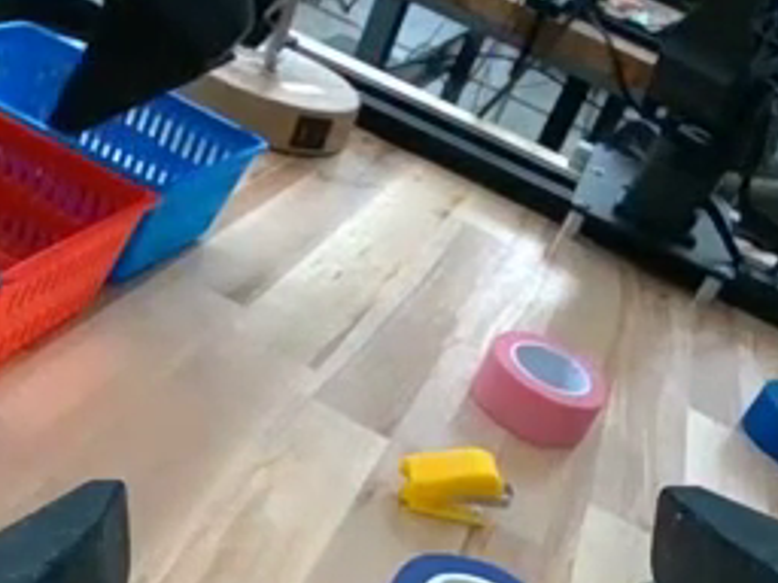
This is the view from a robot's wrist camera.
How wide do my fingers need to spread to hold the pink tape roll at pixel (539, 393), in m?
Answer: around 0.058 meters
